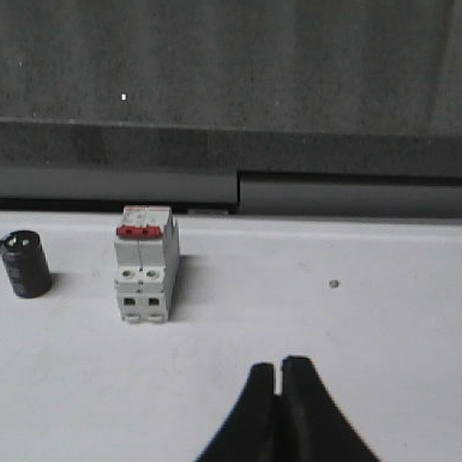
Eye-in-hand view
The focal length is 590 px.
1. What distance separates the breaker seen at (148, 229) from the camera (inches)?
Maybe 16.6 in.
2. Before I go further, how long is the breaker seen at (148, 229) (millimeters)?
86 mm end to end.
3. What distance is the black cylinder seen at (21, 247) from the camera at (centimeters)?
The depth is 44.3 cm.
